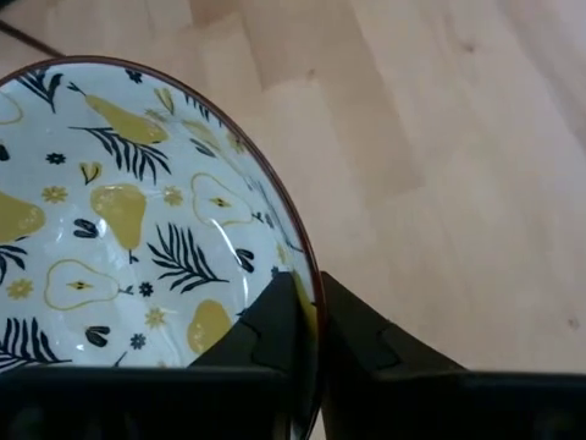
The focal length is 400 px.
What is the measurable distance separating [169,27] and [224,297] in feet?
1.254

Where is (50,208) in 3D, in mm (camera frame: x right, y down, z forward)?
(-84, -4, 131)

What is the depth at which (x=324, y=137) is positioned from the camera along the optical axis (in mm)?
325

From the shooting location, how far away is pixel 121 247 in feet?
0.433

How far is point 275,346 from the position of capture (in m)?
0.064

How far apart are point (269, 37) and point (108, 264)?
0.980ft

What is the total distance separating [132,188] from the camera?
0.127 meters

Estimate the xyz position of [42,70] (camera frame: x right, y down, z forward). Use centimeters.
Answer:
(-6.9, -4.1, 10.3)

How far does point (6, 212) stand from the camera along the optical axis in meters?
0.127

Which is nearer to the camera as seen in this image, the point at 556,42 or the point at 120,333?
the point at 120,333

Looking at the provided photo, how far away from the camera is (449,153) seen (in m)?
0.292

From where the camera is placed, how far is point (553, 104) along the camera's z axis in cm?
27.9

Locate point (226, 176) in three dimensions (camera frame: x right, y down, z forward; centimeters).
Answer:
(-1.9, -1.2, 11.3)

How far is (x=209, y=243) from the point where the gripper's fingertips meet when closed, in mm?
34

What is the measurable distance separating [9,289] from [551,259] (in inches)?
11.47

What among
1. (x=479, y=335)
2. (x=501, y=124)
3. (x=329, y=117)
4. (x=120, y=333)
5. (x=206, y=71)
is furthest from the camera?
(x=206, y=71)

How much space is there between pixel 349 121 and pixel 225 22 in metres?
0.174

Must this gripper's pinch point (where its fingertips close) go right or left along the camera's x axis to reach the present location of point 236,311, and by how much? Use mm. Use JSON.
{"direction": "left", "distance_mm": 20}

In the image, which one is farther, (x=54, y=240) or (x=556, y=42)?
(x=556, y=42)

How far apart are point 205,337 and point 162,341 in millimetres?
16

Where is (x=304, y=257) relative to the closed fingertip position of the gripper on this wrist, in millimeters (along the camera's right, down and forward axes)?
(0, -12, -23)

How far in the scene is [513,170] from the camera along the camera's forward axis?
27.7 cm

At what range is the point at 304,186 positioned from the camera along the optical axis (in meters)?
0.321

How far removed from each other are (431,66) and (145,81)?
0.269 metres

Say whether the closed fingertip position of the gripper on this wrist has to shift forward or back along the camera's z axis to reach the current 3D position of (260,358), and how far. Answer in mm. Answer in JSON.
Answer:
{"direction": "back", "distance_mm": 50}

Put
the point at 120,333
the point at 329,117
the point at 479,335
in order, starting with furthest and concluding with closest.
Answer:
the point at 329,117 → the point at 479,335 → the point at 120,333

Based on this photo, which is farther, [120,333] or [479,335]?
[479,335]
